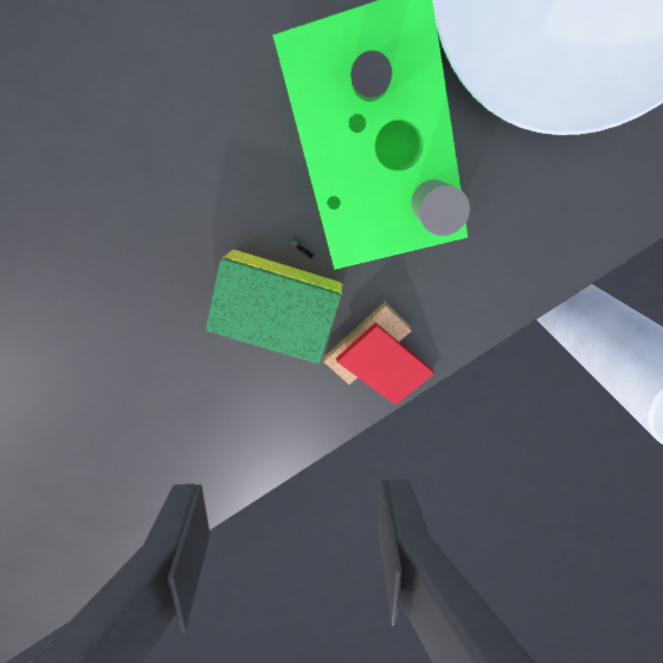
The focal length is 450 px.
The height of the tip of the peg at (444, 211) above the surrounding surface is 51 mm.
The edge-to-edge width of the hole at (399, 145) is 33 mm.
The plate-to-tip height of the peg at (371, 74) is 29 mm.
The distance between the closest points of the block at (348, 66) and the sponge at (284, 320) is 26 mm.
